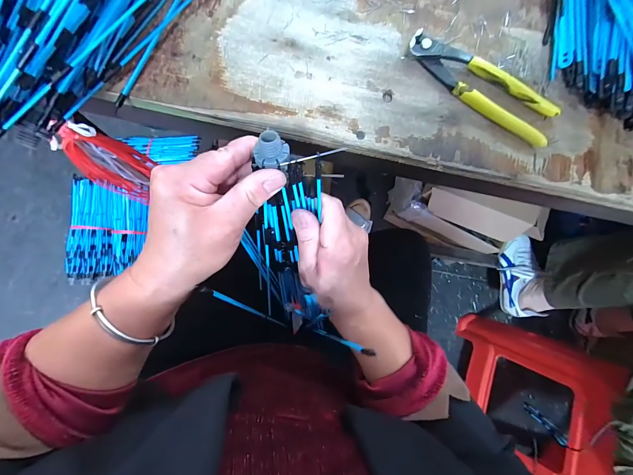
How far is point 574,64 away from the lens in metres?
0.309

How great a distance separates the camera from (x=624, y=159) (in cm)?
31.5

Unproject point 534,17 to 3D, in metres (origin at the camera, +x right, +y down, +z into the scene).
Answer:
(0.243, -0.245, 0.329)

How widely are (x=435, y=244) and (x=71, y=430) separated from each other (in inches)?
35.92

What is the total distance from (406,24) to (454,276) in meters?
0.971

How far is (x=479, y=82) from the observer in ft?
1.005

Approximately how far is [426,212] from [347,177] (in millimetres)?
361

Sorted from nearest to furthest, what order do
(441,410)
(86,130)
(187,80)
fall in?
(441,410) < (187,80) < (86,130)

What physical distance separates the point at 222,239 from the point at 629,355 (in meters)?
1.181

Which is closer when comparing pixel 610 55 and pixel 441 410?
pixel 441 410

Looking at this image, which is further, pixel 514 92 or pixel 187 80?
pixel 514 92

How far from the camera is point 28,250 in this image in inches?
39.35

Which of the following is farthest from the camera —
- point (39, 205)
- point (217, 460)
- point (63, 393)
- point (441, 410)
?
point (39, 205)

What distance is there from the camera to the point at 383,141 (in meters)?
0.283

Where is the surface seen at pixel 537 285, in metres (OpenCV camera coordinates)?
(0.598, 0.130, 0.800)

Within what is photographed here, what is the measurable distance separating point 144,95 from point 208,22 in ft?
0.310

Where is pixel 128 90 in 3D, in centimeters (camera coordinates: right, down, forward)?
(-16.6, -13.0, 26.0)

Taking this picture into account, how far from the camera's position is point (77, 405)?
0.195 meters

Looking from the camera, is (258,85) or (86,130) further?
(86,130)

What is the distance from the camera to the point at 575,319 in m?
0.914

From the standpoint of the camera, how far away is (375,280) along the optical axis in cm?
53.8

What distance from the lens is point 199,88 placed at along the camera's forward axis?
27.0 cm

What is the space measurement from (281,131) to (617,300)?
2.368 ft
